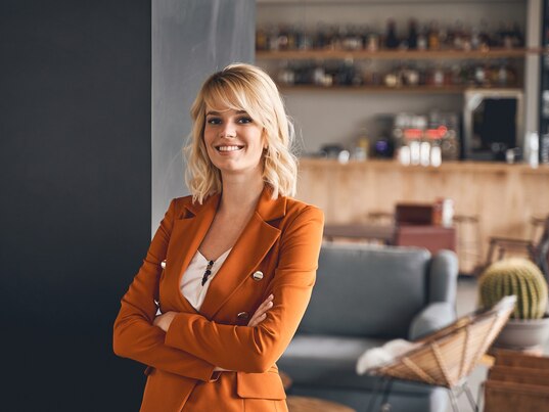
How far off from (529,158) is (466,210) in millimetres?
1115

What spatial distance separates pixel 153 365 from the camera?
1895 millimetres

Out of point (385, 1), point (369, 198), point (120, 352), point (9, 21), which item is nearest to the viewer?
point (120, 352)

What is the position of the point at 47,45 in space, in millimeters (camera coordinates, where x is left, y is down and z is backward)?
(615, -435, -2314)

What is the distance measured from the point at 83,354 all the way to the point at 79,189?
0.46 metres

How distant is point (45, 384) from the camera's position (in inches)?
95.1

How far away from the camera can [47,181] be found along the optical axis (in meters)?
2.35

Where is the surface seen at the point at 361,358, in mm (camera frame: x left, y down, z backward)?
(-422, 740, -4158)

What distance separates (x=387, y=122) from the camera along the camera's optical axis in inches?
446

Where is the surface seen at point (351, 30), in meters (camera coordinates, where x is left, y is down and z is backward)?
(-1.01, -2.31, -11.25)

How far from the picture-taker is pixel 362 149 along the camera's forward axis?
10583 millimetres

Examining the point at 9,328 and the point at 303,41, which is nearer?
the point at 9,328

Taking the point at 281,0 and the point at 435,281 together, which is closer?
the point at 435,281

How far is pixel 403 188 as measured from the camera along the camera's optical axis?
8.84 m

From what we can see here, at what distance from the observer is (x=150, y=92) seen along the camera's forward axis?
2243mm

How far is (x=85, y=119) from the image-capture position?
2.31m

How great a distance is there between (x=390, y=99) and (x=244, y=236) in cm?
961

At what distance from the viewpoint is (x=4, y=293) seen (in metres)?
2.41

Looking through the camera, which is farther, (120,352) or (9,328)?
(9,328)

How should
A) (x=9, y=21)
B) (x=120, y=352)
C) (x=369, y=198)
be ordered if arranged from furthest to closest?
(x=369, y=198) → (x=9, y=21) → (x=120, y=352)

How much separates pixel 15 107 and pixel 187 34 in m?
0.53

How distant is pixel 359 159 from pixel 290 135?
733 centimetres

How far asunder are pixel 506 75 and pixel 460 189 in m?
2.51
